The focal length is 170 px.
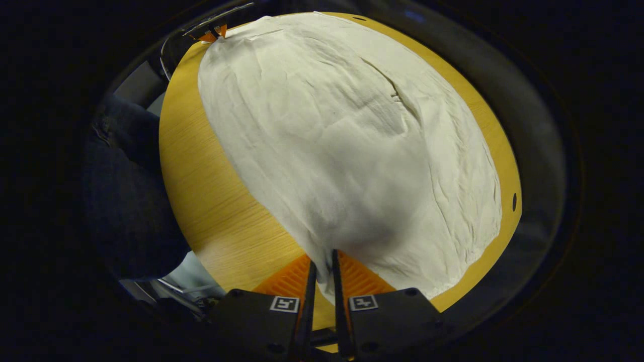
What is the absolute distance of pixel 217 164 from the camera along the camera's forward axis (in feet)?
0.41

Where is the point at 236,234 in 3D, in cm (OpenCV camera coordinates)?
(-8.0, 5.2, 12.6)

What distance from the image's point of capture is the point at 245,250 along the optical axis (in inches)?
4.98

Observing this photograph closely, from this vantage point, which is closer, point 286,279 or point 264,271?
point 286,279

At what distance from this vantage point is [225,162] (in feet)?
0.41

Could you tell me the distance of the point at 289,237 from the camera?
0.13 meters

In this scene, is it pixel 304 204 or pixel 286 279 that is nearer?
pixel 286 279

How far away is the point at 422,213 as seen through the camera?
134 mm

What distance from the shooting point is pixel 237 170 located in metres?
0.13

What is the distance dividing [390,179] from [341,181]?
0.143ft

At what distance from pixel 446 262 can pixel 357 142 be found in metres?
0.20

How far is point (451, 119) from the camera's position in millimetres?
145

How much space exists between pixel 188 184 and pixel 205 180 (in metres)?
0.02

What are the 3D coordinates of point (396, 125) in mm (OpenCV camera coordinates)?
(71, -66, 135)

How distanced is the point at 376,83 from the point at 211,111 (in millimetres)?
180

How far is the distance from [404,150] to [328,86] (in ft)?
0.34

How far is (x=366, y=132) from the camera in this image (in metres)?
0.13

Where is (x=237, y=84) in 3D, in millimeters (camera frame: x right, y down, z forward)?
(-92, -124, 123)

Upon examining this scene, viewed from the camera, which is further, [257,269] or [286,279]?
[257,269]

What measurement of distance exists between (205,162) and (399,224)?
196 millimetres

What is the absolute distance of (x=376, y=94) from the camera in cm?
13.4
